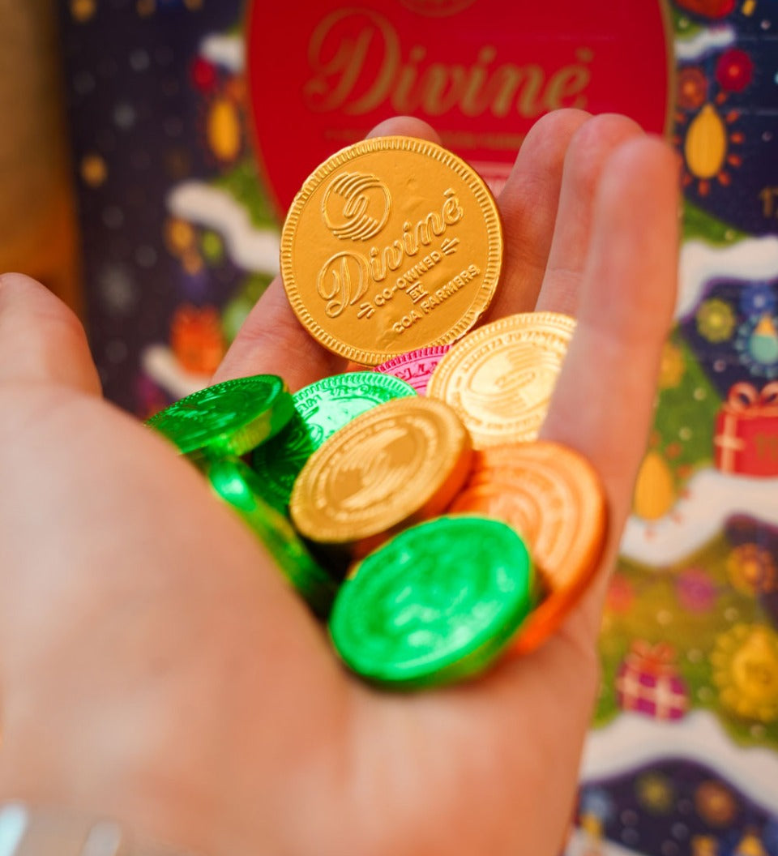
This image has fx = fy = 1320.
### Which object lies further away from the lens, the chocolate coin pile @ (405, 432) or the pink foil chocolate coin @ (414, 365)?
the pink foil chocolate coin

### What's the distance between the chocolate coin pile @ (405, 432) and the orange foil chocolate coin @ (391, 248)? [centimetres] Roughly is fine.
5 cm

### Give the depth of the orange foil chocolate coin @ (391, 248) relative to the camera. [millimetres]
230 mm

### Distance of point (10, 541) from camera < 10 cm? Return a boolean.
false

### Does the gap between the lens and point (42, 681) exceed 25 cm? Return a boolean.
false

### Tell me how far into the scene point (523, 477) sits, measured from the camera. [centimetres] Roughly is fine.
17 cm

